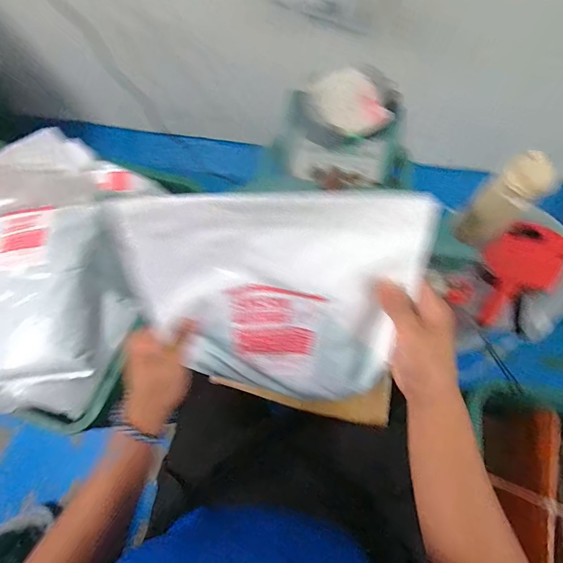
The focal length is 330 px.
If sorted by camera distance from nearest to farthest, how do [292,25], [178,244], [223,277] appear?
[178,244] → [223,277] → [292,25]

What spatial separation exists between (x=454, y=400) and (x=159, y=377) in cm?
27.1

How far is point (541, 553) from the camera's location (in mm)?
553

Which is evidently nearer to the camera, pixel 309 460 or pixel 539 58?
pixel 309 460

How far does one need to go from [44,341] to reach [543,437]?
0.895m

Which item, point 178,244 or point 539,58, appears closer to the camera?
point 178,244

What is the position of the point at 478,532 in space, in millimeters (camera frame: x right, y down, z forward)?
(158, 202, 270)

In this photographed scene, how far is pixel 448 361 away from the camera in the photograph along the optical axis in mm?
288

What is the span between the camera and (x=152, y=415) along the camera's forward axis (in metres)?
0.324

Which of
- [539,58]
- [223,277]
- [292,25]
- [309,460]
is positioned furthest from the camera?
[539,58]

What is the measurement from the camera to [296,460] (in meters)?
0.452

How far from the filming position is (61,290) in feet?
1.882

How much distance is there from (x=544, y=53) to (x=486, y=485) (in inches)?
79.76

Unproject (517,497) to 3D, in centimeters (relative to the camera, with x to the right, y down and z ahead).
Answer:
(43.3, 39.6, 61.4)

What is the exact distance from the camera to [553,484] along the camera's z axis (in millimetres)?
579

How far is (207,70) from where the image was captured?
1.261 meters

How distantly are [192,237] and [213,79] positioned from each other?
50.42 inches

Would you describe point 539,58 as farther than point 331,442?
Yes

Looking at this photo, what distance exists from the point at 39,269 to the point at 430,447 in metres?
0.644

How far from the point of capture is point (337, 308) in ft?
1.095

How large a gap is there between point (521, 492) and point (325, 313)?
23.45 inches

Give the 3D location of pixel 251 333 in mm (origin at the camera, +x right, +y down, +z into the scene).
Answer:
(-31, 54, 349)

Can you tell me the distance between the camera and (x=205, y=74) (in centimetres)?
127.6
